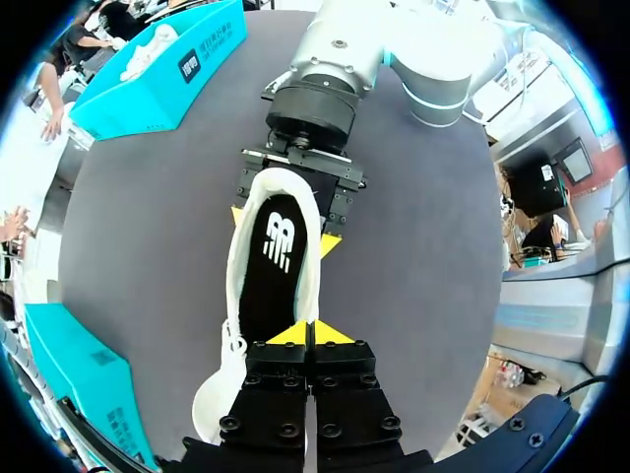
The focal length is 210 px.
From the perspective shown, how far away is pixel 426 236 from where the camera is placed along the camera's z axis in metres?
0.272

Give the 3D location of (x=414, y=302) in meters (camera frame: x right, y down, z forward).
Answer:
(0.141, 0.085, 0.257)

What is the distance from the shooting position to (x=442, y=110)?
0.657 feet

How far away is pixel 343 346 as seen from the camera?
0.081 metres

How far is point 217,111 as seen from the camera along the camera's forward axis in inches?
10.90

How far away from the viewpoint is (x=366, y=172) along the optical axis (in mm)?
279

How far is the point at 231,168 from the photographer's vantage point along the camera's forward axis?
0.862 ft

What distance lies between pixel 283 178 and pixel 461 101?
10.17 inches

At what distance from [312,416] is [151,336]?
259mm

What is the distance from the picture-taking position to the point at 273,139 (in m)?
0.198

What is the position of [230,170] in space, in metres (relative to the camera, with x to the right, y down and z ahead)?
(-0.114, -0.097, 0.262)

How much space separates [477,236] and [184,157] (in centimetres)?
50.6

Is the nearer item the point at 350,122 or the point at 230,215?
the point at 350,122

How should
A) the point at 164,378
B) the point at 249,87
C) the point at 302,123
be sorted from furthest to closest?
the point at 249,87, the point at 164,378, the point at 302,123

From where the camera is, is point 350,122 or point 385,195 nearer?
point 350,122

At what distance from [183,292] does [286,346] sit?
0.218m

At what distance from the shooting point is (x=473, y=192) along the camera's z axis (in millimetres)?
296

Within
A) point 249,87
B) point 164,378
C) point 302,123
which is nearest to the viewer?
point 302,123

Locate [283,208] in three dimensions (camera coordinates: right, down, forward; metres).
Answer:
(-0.031, -0.034, 0.216)

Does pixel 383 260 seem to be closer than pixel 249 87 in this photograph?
Yes

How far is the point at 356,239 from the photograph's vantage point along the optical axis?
0.861ft

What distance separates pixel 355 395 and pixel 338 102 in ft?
0.544

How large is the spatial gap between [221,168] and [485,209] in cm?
46.2
